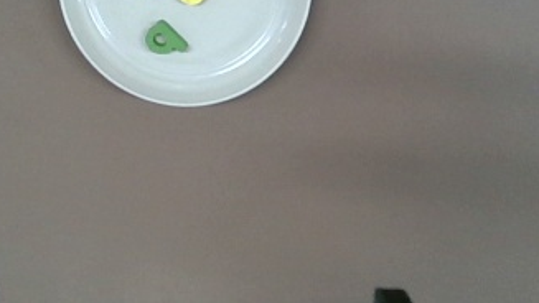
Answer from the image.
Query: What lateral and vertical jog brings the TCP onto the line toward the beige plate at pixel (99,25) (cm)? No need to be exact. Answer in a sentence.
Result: Jog 9 cm to the left and 5 cm up.
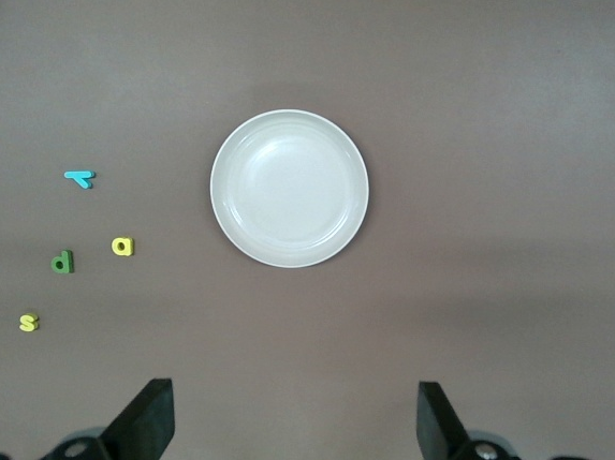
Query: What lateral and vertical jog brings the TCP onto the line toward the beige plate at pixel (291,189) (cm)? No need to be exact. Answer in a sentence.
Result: Jog 3 cm to the left and 8 cm up.
